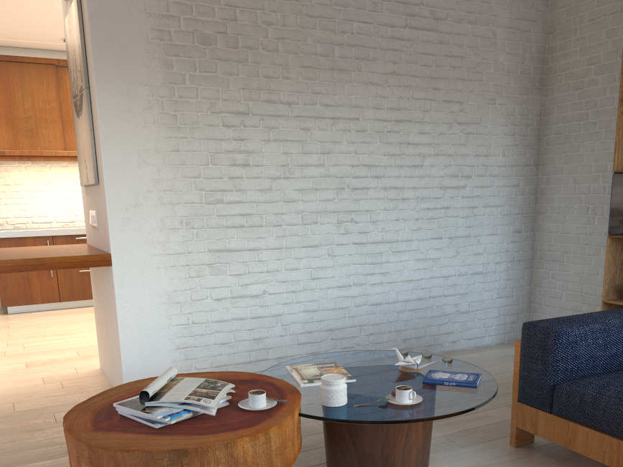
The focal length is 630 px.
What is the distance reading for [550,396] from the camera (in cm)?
271

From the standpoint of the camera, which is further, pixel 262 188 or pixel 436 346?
pixel 436 346

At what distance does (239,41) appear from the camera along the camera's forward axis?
13.0 feet

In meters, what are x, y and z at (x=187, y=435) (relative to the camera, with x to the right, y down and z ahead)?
(-0.42, 0.67, 2.01)

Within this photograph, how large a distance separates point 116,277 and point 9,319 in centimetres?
369

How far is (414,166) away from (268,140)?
112 cm

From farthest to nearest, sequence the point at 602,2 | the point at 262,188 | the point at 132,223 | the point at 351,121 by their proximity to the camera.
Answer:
the point at 602,2, the point at 351,121, the point at 262,188, the point at 132,223

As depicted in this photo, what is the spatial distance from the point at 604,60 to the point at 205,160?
113 inches

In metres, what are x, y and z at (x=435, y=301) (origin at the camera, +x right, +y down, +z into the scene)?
(0.94, 0.51, 4.71)

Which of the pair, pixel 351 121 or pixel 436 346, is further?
pixel 436 346

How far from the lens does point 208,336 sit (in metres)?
3.92

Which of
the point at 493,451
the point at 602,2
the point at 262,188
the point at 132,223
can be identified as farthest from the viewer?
the point at 602,2

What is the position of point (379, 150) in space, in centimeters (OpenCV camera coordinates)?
(47, -55, 443)

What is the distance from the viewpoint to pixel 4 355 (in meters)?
5.05

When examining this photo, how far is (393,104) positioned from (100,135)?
76.9 inches

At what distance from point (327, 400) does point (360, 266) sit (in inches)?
82.6

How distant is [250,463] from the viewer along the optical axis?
6.52 feet

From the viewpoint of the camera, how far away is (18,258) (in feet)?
11.4

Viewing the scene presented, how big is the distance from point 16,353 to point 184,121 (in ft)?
8.78

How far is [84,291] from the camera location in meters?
7.27

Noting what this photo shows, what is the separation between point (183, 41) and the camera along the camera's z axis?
3.81m

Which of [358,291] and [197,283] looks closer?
[197,283]

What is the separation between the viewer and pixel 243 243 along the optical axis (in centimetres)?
401
